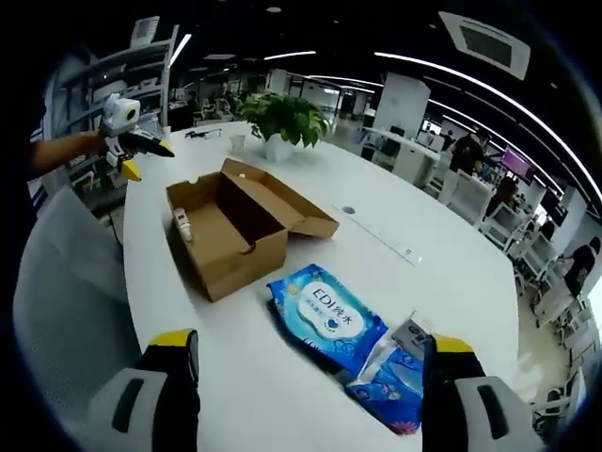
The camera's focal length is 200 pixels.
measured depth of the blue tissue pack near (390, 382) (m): 0.190
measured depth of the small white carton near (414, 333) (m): 0.258
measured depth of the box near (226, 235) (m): 0.407
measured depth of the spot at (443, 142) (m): 3.961
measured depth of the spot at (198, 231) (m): 0.402
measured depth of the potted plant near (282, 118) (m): 0.646
